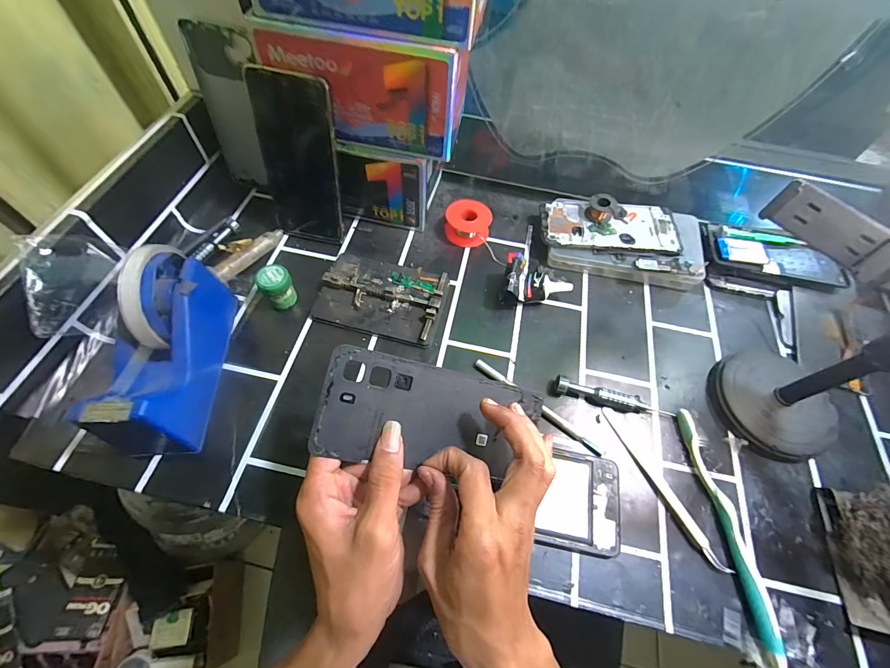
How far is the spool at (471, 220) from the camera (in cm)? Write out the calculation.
Opposite edges: (468, 199), (468, 248)
Real size across the line of sight: about 5.9 cm
Size in the image = 248 - 199 = 49 px
Focal length: about 380 px
Distance from the camera = focal length * real size / size in the image = 380 * 5.9 / 49 = 45.8 cm
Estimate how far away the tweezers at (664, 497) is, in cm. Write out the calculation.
Opposite edges: (601, 410), (724, 573)
Real size across the line of sight: about 17.5 cm
Size in the image = sqrt((724 - 601)^2 + (573 - 410)^2) = 204 px
Distance from the camera = focal length * real size / size in the image = 380 * 17.5 / 204 = 32.6 cm
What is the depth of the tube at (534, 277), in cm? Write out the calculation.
Opposite edges: (508, 253), (572, 291)
Real size across the line of sight: about 7.9 cm
Size in the image = sqrt((572 - 508)^2 + (291 - 253)^2) = 74 px
Distance from the camera = focal length * real size / size in the image = 380 * 7.9 / 74 = 40.6 cm
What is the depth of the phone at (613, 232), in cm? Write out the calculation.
Opposite edges: (540, 218), (677, 229)
Real size across the line of sight: about 16.0 cm
Size in the image = sqrt((677 - 540)^2 + (229 - 218)^2) = 137 px
Distance from the camera = focal length * real size / size in the image = 380 * 16.0 / 137 = 44.4 cm
